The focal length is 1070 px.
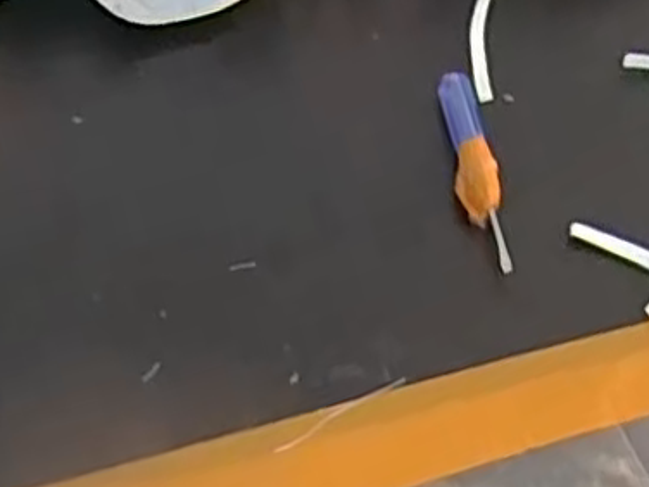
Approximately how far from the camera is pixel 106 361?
1.384 ft

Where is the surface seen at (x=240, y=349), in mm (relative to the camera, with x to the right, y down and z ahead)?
(-32, 41, 422)

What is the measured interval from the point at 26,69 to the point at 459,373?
11.06 inches

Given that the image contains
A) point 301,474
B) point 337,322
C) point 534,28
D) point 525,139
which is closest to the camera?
point 301,474

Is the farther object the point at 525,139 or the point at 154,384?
the point at 525,139

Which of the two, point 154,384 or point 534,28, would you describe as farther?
point 534,28

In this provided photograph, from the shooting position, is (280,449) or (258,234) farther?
(258,234)

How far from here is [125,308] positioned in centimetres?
43.9

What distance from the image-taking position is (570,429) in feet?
1.294

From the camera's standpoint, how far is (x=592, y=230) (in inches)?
17.99

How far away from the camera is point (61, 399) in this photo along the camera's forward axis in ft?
1.353

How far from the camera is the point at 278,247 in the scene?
18.01 inches

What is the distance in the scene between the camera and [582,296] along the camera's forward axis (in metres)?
0.440

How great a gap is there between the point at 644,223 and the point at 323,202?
143 millimetres

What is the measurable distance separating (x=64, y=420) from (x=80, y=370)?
0.021 metres

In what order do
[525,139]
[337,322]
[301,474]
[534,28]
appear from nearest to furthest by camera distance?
[301,474] → [337,322] → [525,139] → [534,28]

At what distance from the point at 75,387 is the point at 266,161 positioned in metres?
0.146

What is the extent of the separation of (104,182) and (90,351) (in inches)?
4.16

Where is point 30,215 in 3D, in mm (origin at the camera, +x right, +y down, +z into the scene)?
(-129, -12, 492)

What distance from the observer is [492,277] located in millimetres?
443

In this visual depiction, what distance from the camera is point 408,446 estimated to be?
390 millimetres

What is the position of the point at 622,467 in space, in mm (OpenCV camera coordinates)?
(109, 82, 384)

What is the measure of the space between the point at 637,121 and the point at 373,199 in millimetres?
141
